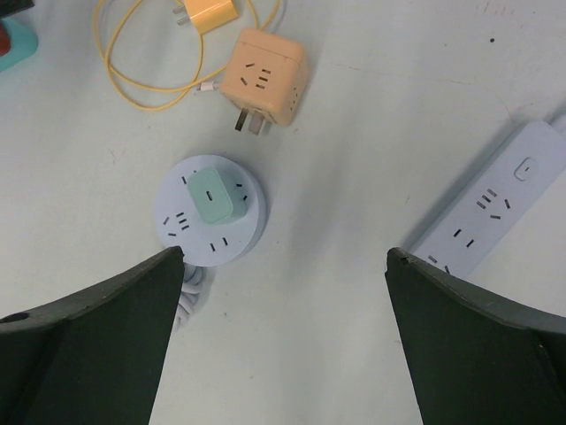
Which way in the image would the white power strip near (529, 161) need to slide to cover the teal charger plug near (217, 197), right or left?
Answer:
left
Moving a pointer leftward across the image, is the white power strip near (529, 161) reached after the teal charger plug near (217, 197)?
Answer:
no
